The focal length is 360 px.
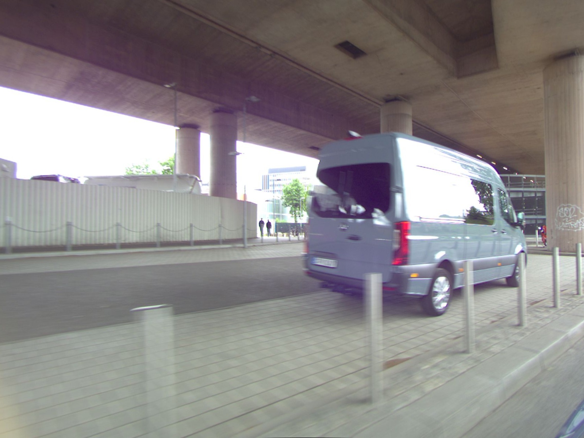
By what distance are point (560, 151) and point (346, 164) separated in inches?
613

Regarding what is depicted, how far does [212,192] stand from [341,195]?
20.7 metres

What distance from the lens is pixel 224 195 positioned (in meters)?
24.9

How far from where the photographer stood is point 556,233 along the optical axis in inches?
635

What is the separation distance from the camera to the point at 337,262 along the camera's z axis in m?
5.47

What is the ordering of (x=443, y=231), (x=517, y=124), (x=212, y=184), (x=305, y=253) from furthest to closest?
(x=517, y=124), (x=212, y=184), (x=305, y=253), (x=443, y=231)

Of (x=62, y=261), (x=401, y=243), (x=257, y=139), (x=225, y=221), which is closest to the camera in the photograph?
(x=401, y=243)

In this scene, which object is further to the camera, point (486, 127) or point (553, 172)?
point (486, 127)

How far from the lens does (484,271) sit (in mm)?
6380

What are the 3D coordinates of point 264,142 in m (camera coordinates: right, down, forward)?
(-2.61, -7.04, 34.68)

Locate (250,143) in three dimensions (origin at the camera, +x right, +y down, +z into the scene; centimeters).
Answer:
(-391, -700, 3486)

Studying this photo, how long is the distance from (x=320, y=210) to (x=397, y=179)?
5.29 ft

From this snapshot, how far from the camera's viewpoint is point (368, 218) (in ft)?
16.5

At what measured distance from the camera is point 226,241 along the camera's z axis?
19388mm

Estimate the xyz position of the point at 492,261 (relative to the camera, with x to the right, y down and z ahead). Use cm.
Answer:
(375, 76, 660)

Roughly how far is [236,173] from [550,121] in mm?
18560

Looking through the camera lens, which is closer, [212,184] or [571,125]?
[571,125]

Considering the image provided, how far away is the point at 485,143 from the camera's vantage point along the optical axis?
3457cm

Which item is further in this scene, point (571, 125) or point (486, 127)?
point (486, 127)

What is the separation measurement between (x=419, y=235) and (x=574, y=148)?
50.9 feet

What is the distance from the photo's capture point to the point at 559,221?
52.4ft

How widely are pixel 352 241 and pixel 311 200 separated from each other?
1.11 meters

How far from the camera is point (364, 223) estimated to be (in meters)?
5.06
